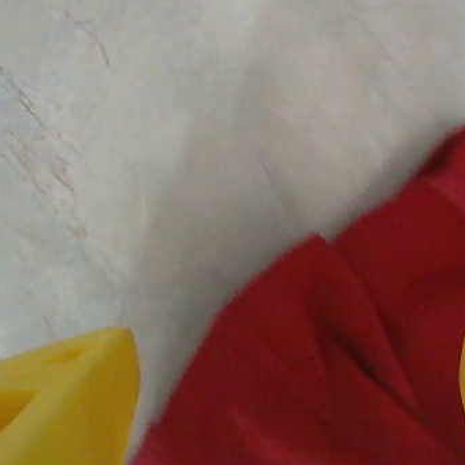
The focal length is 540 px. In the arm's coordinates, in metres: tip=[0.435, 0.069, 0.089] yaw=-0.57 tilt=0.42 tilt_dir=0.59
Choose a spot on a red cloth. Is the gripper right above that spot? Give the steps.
Red cloth: at (323, 376)
Going straight down, the gripper lands at: (258, 255)
Gap right in the image ≈ 0.016 m
Gap up in the image ≈ -0.032 m
Image right, in the arm's axes = (cos(yaw), sin(yaw)) = (cos(-0.57), sin(-0.57)) = (0.842, -0.540)
Image up, in the arm's axes = (-sin(yaw), cos(yaw)) = (0.540, 0.842)
Move = gap right × image right + gap up × image up = 0.016 × (0.842, -0.540) + (-0.032) × (0.540, 0.842) = (-0.004, -0.036) m
Target = tip + move = (0.435, 0.069) + (-0.004, -0.036) = (0.431, 0.033) m
Distance to move = √((-0.004)² + (-0.036)²) = 0.036 m
Lined up (within 0.02 m)? 0.036 ≥ 0.02, so no
